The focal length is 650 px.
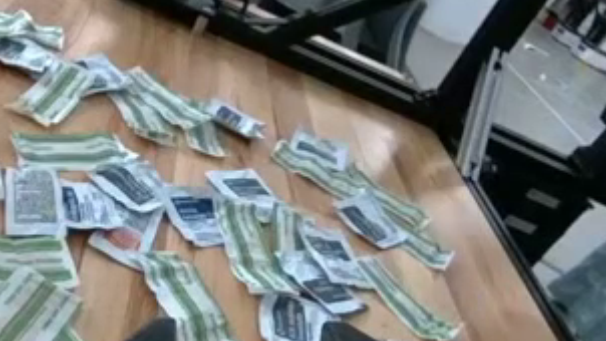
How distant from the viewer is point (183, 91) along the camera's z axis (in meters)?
0.584

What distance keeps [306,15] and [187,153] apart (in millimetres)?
334

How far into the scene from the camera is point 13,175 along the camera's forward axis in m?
0.354

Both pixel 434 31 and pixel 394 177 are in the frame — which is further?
pixel 434 31

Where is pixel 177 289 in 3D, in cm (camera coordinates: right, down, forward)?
(-6.9, 6.5, 34.6)

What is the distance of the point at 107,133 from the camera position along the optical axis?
0.456 m

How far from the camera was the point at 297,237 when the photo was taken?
454mm

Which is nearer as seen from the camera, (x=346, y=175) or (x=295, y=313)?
(x=295, y=313)

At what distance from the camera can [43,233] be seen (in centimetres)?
32.8

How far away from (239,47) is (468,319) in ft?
1.392

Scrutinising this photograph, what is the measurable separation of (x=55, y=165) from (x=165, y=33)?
0.335 m

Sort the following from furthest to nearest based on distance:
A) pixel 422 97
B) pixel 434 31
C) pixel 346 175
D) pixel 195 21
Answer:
1. pixel 434 31
2. pixel 422 97
3. pixel 195 21
4. pixel 346 175

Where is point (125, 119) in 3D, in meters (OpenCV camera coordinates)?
(-0.135, -0.039, 0.485)

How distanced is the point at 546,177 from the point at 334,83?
0.302 meters

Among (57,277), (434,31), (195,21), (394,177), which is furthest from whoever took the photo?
(434,31)

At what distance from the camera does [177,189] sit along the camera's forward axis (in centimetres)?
43.5

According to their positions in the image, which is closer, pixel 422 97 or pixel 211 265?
pixel 211 265

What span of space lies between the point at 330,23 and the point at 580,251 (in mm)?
2500

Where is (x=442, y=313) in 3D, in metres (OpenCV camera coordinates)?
(0.097, 0.102, 0.473)

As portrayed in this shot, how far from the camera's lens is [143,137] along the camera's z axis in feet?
1.563

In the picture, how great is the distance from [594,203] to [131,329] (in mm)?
760

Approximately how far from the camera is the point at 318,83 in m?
0.790

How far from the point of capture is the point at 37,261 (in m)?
0.309
